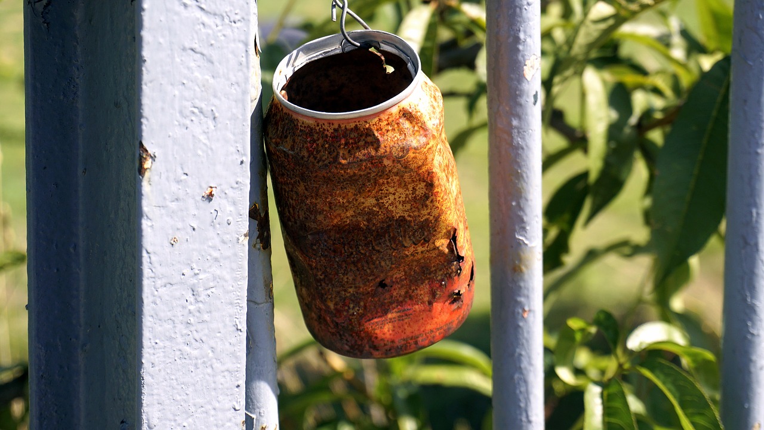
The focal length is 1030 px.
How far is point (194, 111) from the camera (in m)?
0.331
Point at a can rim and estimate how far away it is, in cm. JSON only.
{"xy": [344, 46], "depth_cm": 38.9}
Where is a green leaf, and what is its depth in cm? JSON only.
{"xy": [692, 174], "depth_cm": 48.2}
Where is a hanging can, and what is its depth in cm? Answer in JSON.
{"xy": [367, 195], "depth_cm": 35.9}
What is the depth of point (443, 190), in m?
0.367
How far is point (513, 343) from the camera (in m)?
0.388
